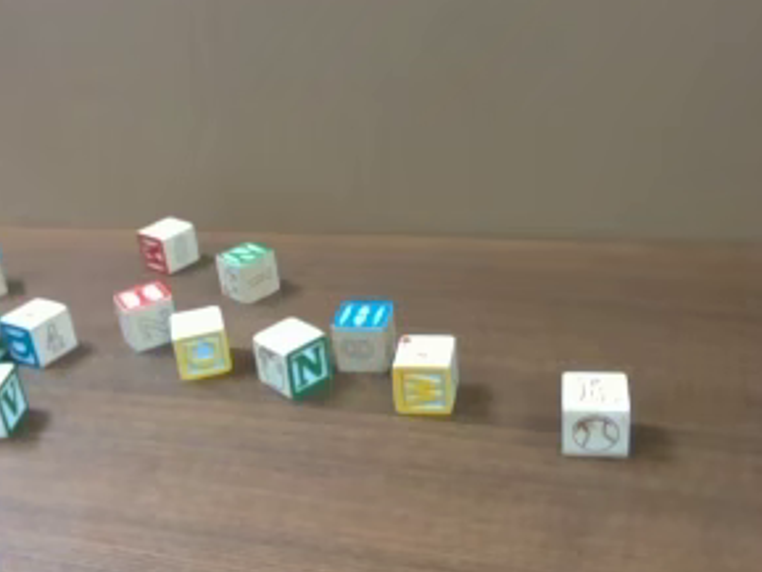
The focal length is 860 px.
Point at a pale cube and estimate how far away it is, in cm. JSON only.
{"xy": [594, 391], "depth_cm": 39.8}
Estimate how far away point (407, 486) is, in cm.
39.4
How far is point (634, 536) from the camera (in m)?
0.35
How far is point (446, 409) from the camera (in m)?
0.44
